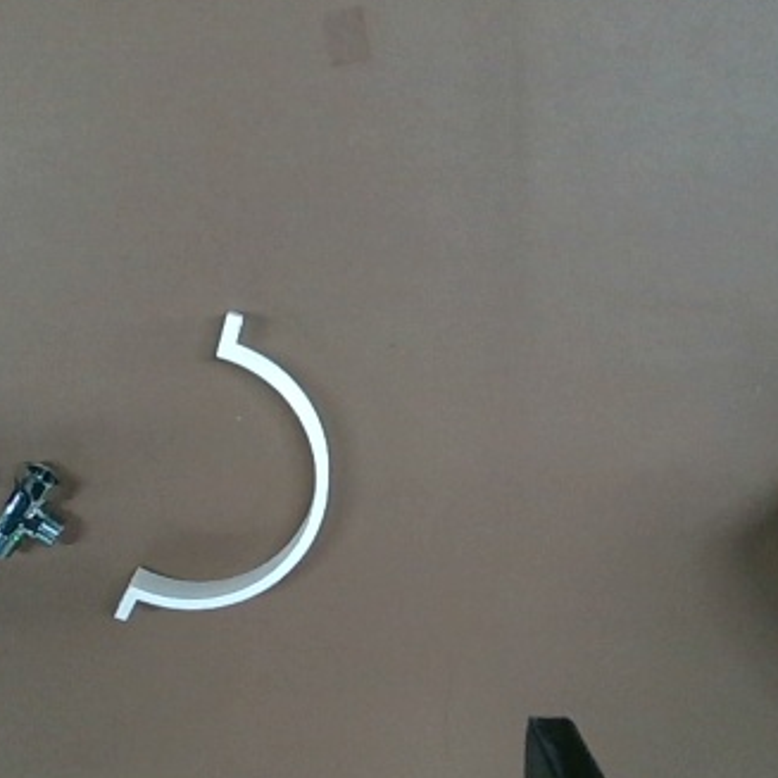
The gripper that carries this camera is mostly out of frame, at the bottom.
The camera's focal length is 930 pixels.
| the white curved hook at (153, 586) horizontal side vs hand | Left. |
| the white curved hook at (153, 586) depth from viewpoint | 56.0 cm. |
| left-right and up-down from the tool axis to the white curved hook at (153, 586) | 8.9 cm left, 8.9 cm down. |
